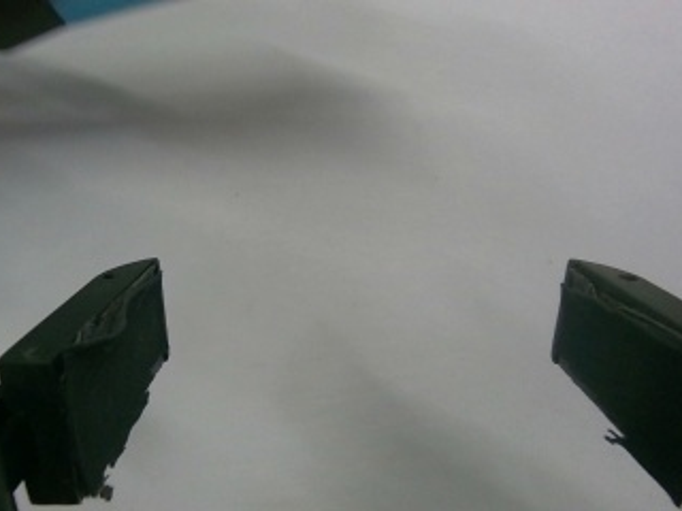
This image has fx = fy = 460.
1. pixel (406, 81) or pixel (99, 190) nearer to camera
pixel (99, 190)
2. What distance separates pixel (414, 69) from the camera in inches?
roughly 9.0 in
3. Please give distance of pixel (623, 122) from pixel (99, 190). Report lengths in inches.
roughly 9.0 in
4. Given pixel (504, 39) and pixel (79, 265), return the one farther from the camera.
pixel (504, 39)
